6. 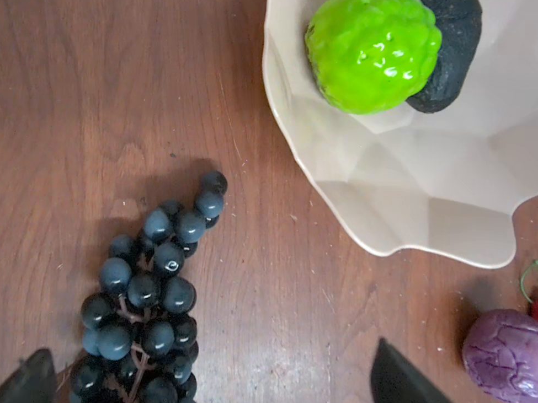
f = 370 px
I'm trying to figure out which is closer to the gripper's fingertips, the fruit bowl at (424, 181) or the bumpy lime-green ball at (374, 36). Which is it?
the bumpy lime-green ball
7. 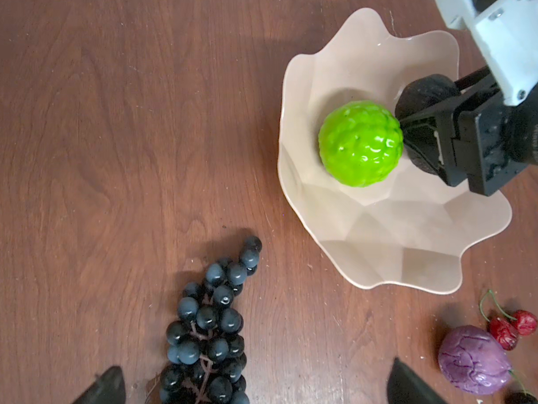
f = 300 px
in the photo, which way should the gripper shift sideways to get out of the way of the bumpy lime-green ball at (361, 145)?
left
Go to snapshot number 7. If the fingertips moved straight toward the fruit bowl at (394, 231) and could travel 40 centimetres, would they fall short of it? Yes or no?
no
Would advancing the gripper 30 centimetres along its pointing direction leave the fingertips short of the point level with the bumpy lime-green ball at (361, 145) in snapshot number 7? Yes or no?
no
